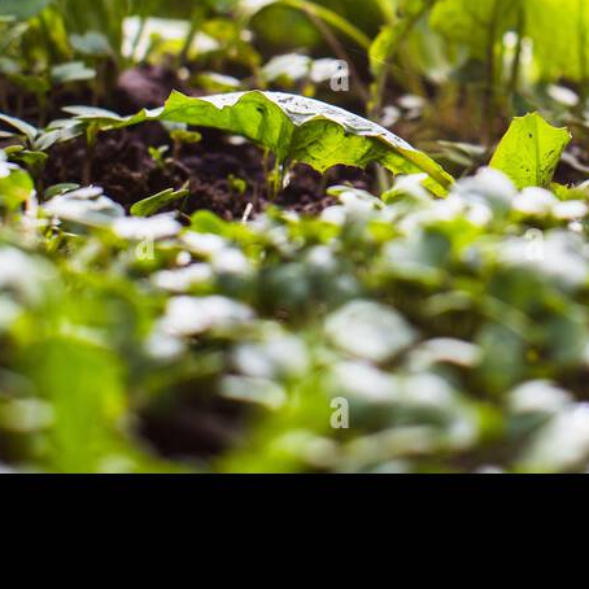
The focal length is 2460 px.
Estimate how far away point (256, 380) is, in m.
0.501
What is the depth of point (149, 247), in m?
0.554
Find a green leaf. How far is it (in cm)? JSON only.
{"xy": [301, 130], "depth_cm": 60.8}
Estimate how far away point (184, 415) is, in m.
0.506
